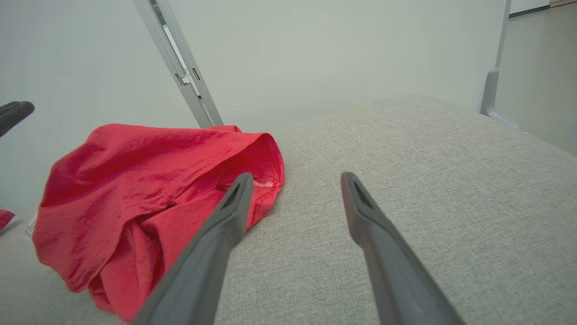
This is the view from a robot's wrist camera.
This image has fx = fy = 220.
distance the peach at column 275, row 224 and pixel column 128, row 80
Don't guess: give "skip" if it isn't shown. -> skip
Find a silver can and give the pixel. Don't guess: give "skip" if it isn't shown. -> skip
Depth of pixel column 442, row 205 from the viewer? -> 20.8 cm
Which object, pixel column 284, row 136 or pixel column 218, row 280, has more distance to the camera? -> pixel column 284, row 136
Q: distance between pixel column 265, row 189 and the garment at column 149, row 180? Don't guess: give "skip" if it isn't shown. -> 12.7 cm
